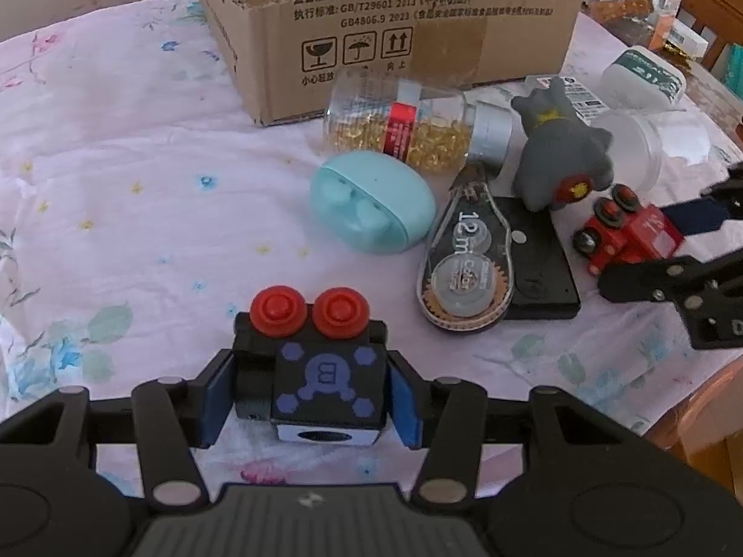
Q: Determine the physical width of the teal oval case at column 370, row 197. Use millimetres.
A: 56 mm
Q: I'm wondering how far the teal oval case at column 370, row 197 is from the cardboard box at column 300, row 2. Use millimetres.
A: 104 mm
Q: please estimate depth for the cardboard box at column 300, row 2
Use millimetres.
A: 197 mm
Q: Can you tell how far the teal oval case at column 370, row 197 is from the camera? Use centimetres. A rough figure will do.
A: 19 cm
